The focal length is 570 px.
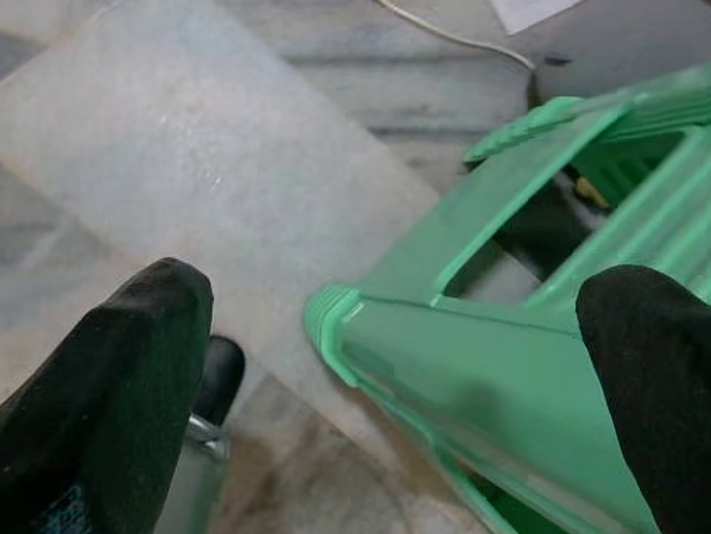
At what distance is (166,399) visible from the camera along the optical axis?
0.083 metres

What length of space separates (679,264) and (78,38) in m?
0.630

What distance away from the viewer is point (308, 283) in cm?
66.3

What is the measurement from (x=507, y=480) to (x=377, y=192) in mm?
465

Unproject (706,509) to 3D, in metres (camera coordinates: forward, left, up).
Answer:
(0.072, -0.044, -0.030)

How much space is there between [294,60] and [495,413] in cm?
53.0

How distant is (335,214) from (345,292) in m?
0.178

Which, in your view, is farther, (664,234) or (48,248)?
(48,248)

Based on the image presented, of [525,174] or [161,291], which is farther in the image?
[525,174]

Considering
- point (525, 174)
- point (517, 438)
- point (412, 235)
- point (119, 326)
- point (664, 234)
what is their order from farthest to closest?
point (412, 235) → point (525, 174) → point (664, 234) → point (517, 438) → point (119, 326)

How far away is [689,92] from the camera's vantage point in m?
0.377

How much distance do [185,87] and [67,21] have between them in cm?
14.4

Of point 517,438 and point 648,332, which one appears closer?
point 648,332

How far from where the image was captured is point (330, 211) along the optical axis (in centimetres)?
66.9

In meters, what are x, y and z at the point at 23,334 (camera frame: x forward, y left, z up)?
(0.607, 0.359, -0.073)

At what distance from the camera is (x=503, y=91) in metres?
0.711

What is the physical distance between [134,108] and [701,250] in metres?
0.572

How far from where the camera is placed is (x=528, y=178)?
16.13 inches

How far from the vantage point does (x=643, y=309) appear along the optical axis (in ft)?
0.275

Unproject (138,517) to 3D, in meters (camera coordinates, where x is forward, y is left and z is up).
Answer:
(0.074, 0.028, -0.033)

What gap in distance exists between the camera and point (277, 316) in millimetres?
656

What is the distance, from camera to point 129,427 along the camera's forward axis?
0.068m

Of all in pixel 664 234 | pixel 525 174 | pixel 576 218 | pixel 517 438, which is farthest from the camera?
pixel 576 218
